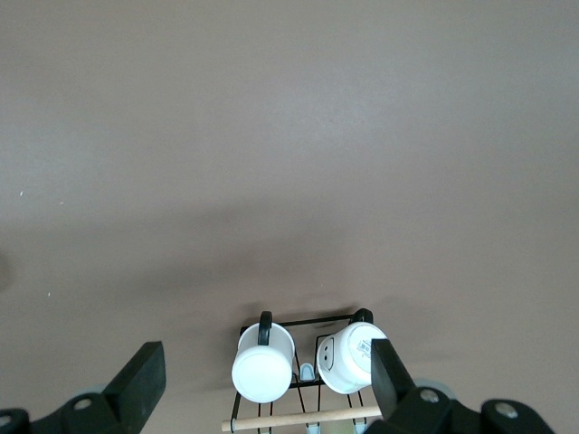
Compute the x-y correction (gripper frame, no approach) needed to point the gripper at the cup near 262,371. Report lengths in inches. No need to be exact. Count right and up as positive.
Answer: -1, -8
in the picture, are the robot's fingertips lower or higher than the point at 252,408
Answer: higher
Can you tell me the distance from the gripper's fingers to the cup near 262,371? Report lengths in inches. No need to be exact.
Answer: 15
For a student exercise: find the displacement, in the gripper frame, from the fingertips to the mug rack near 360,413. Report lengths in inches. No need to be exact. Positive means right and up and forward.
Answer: 5, -11, 13
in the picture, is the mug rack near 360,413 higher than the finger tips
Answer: no
